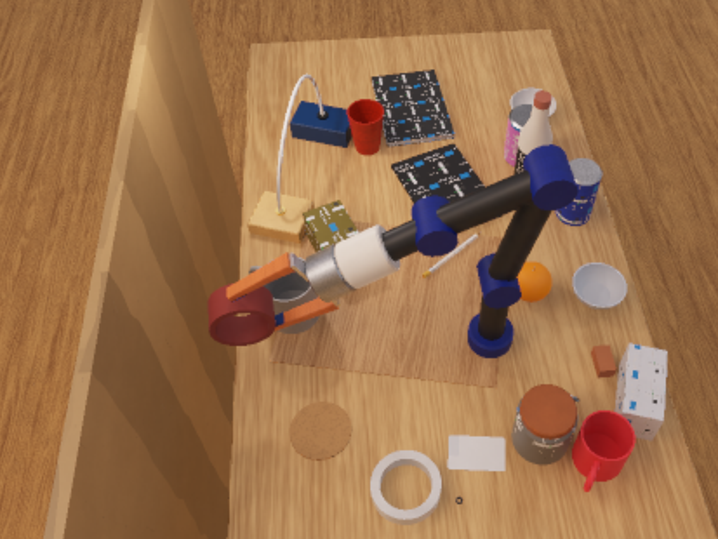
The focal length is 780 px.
Operator: Tell me the distance from the viewpoint to the card located at x=477, y=452.
Robot: about 1.17 metres
Operator: Please report the distance between the lens and the box located at x=642, y=388.
Robot: about 1.13 metres
Operator: Which is the far one, the bowl located at x=598, y=286 or the jar located at x=545, y=425?
Robot: the bowl
Operator: Which one is more distant from the lens: the spot at pixel x=268, y=369 or the spot at pixel x=219, y=365?
Robot: the spot at pixel x=219, y=365
Operator: How far does the spot at pixel x=701, y=412 lie from the point of view of this shot?
Robot: about 2.11 metres
